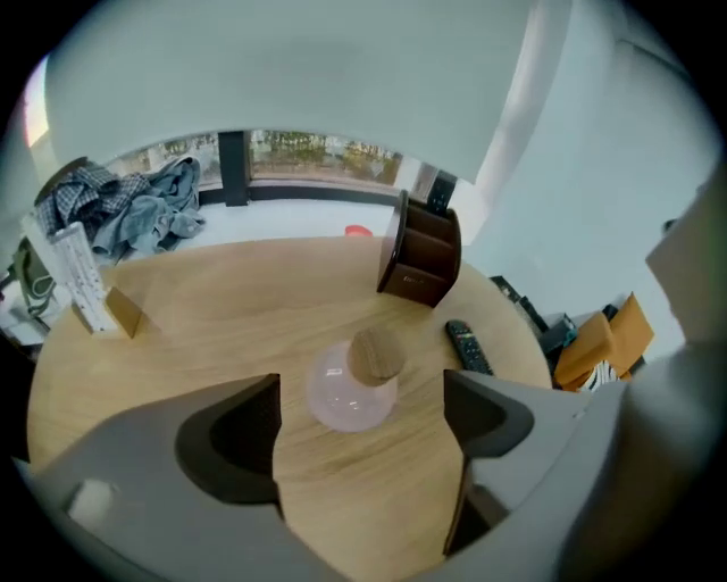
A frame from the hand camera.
<question>How far is point (426, 171) beyond point (297, 291) as seen from the camera?</question>
<answer>~23.8 inches.</answer>
<question>Of point (289, 243) and point (228, 168), is the latter farther from the camera?</question>
<answer>Yep.</answer>
<question>Determine whether point (382, 204) or point (410, 221) is closer to the camera.</question>
<answer>Point (410, 221).</answer>
<question>How far off is point (403, 310) from whoever took this picture?</question>
<answer>~10.2 inches.</answer>
<question>Q: distance between point (382, 204) and point (410, 221)?</question>
<answer>~21.4 inches.</answer>
